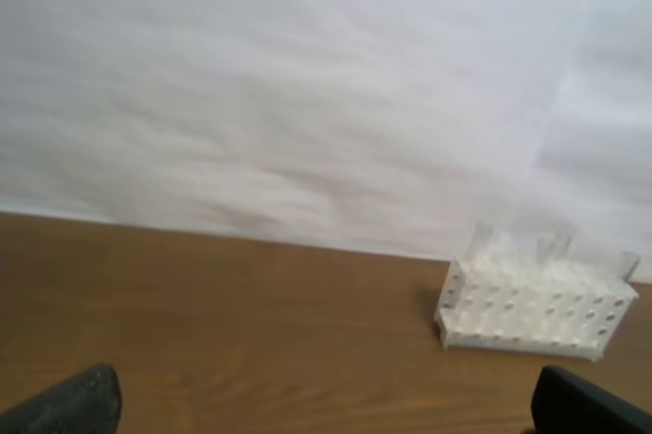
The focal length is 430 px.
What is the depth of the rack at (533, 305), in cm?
43.0
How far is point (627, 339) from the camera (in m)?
0.510
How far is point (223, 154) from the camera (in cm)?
56.5
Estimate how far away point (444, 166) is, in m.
0.566
